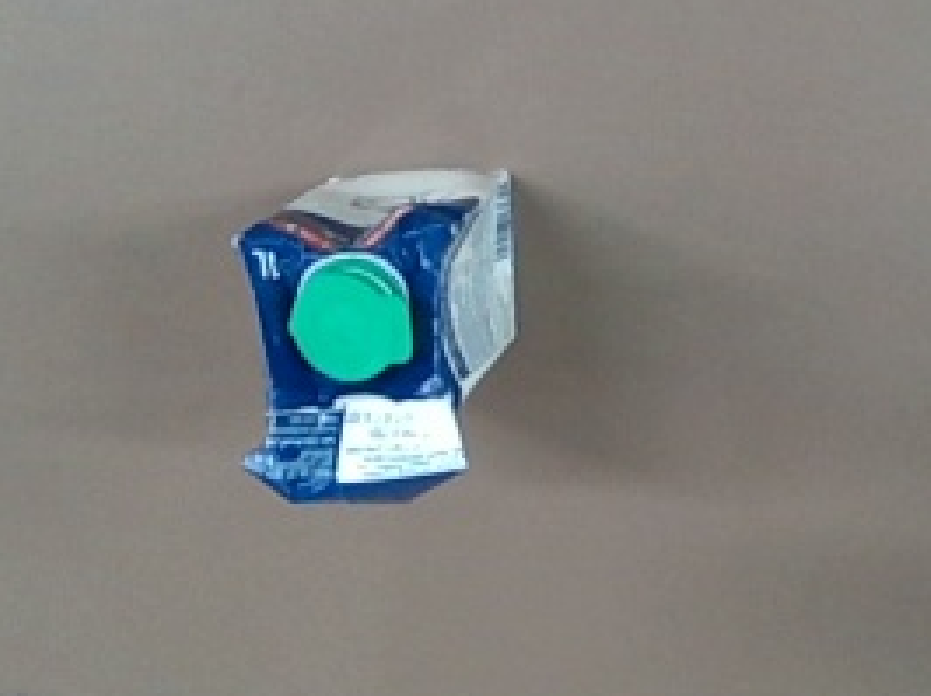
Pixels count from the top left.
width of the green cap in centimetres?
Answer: 3.4
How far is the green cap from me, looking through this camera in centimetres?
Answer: 36.2
